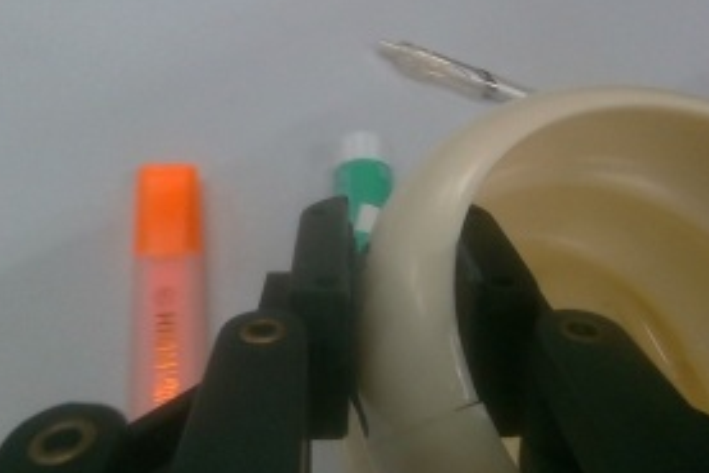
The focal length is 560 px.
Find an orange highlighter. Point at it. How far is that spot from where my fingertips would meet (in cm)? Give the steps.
Where the fingertips would meet: pixel (385, 246), depth ≈ 11.4 cm
Orange highlighter: pixel (167, 274), depth ≈ 19.7 cm
Ahead = object depth - fingertip depth = 19.7 - 11.4 = 8.3 cm
Right of the fingertips ≈ -7.0 cm
Down from the fingertips ≈ 1.6 cm
Straight-line distance = sqrt(ahead^2 + right^2 + down^2) = sqrt(8.3^2 + (-7.0)^2 + 1.6^2) = 11.0 cm
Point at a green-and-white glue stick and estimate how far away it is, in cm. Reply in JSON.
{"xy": [359, 182], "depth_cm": 22.1}
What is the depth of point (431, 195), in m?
0.090
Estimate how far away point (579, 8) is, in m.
0.350
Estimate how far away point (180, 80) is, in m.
0.258
